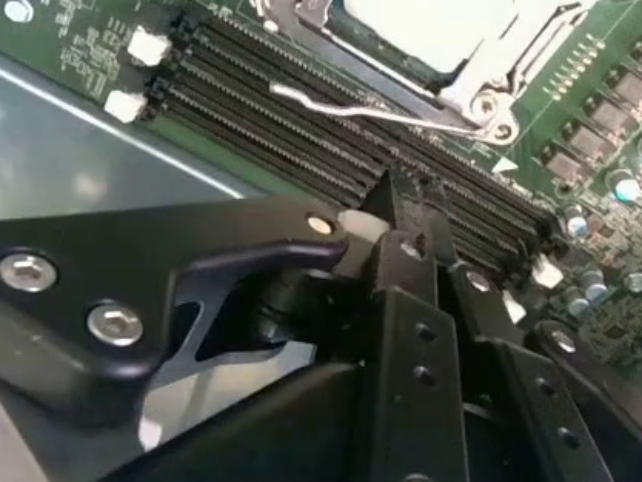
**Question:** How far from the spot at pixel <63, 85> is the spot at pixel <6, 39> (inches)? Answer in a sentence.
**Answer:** The actual distance between the spot at pixel <6, 39> and the spot at pixel <63, 85> is close to 0.8 inches.

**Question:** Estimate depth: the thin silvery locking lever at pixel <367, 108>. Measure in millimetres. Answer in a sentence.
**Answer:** The z-distance from the camera to the thin silvery locking lever at pixel <367, 108> is 194 millimetres.

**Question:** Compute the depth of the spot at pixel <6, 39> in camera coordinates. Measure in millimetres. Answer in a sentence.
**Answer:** Along the camera's viewing axis, the spot at pixel <6, 39> is 193 millimetres out.

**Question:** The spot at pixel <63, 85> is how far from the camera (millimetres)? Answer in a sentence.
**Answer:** The spot at pixel <63, 85> sits 201 millimetres from the camera.

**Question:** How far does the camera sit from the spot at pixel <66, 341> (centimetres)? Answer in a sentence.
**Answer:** Relative to the camera, the spot at pixel <66, 341> sits at a depth of 6.7 centimetres.

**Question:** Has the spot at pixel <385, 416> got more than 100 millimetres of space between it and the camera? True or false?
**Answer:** false

